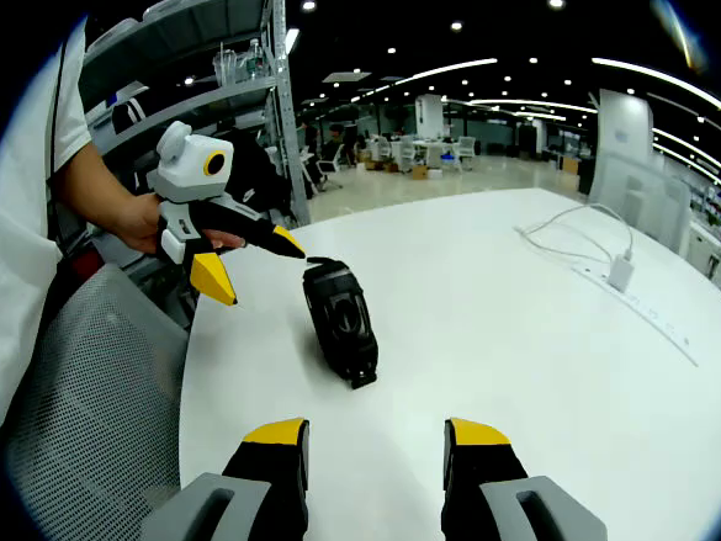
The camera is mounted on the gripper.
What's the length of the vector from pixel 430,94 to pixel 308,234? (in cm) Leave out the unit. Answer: 573.9
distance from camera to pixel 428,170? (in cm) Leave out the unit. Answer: 401.0
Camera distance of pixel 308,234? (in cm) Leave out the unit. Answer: 54.2
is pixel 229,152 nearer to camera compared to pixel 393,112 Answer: yes
